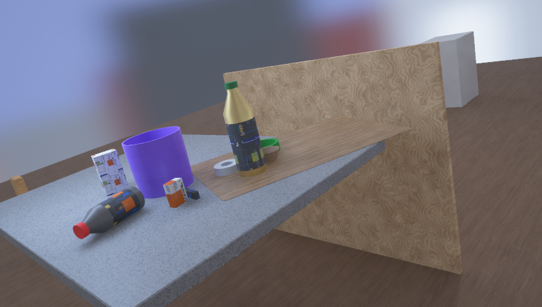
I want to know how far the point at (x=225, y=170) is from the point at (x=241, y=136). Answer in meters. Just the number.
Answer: 0.116
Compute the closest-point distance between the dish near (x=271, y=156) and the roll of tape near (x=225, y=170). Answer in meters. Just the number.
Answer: 0.044
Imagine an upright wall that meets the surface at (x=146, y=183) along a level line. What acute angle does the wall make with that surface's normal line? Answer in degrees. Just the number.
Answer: 88
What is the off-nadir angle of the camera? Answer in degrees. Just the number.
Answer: 74
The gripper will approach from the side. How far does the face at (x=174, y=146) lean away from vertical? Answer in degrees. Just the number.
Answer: 1
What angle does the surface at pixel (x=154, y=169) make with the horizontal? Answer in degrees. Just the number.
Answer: 88
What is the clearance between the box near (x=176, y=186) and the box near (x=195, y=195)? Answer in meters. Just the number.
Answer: 0.008
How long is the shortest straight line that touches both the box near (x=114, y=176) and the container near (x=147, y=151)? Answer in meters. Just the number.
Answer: 0.063
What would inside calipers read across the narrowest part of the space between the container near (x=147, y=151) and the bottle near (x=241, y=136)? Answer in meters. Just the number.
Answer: 0.117
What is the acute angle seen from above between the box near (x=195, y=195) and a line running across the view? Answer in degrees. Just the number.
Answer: 49
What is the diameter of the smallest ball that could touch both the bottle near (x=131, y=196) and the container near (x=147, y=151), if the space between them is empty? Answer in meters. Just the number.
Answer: 0.047
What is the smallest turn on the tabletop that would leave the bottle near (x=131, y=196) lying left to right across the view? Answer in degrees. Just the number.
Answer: 63
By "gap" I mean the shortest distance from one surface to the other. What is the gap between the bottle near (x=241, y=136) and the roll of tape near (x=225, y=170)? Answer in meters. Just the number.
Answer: 0.012
